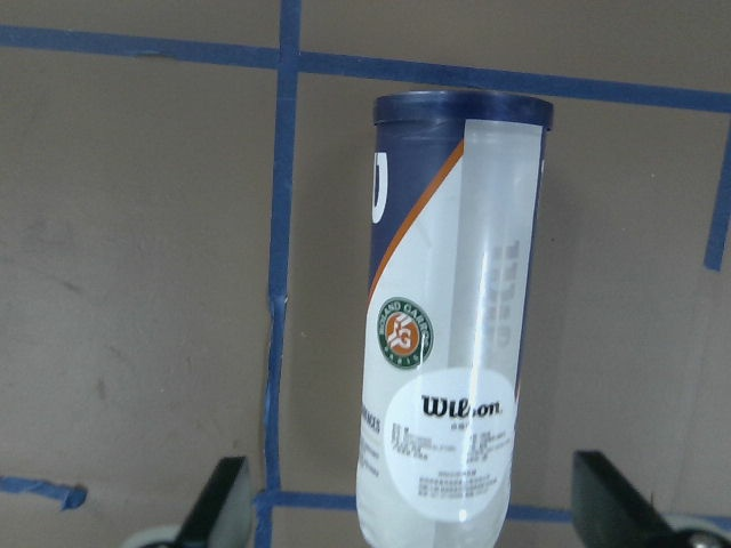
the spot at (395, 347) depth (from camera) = 22.3 cm
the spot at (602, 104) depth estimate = 27.0 cm
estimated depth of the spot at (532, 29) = 26.3 cm
